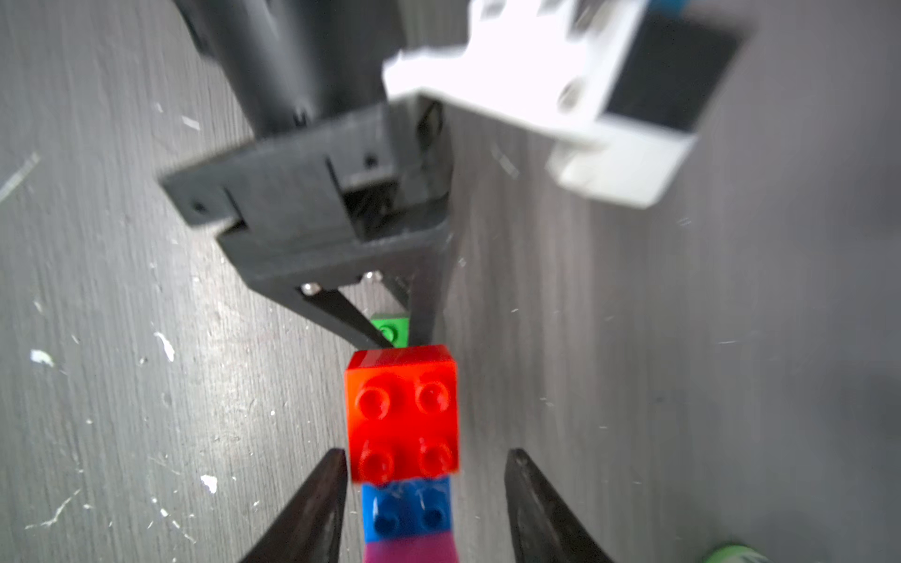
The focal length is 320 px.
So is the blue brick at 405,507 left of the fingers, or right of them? left
